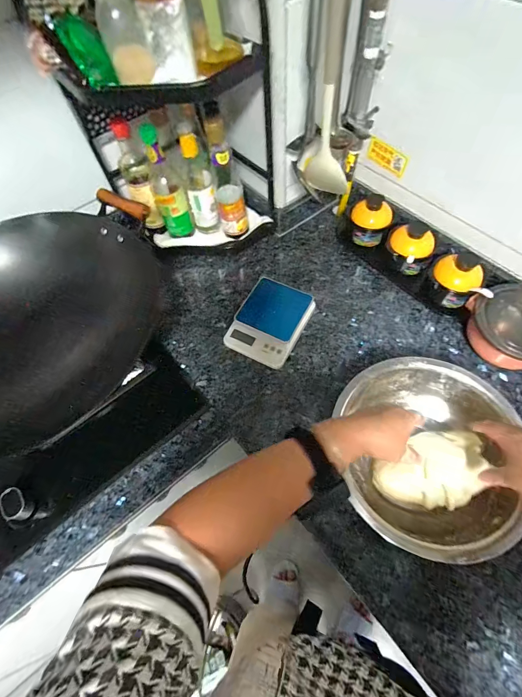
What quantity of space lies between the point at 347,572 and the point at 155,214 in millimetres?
809

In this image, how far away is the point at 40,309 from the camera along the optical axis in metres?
0.611

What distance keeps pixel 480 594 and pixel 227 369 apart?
1.715 feet

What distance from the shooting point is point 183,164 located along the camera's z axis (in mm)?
714

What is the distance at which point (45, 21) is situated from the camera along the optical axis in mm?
487

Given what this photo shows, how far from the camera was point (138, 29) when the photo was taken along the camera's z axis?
451 mm

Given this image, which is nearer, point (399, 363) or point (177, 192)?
point (399, 363)

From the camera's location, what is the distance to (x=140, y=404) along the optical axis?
0.640 meters

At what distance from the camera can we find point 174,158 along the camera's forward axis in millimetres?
705

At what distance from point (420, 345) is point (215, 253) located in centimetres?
50.6

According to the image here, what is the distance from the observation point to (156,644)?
213mm

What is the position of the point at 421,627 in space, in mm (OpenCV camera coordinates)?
(223, 385, 457)

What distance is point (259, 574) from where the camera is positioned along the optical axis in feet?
3.767

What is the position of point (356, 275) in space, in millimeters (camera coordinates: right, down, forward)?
(216, -165, 751)

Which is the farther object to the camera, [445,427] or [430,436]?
[445,427]

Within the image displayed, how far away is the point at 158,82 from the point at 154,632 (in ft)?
2.064

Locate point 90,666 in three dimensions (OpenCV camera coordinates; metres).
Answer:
(-0.101, 0.188, 0.195)

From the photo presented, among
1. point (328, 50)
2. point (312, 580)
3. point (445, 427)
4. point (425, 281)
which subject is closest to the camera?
point (328, 50)

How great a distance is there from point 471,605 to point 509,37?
2.856 ft

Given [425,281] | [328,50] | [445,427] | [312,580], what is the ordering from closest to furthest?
[328,50], [445,427], [425,281], [312,580]

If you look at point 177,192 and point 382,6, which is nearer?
point 382,6

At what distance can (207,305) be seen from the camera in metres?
0.741

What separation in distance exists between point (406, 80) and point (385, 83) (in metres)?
0.039
